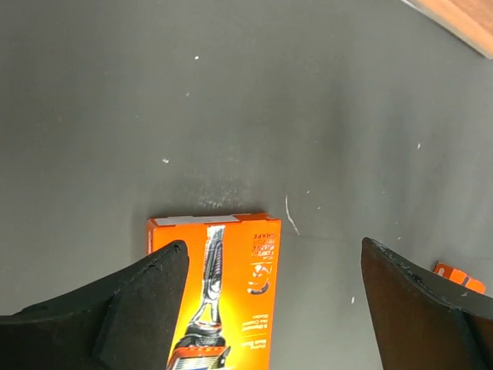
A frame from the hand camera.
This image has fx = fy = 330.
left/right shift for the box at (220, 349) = left: 41 millimeters
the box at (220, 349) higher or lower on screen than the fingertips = lower
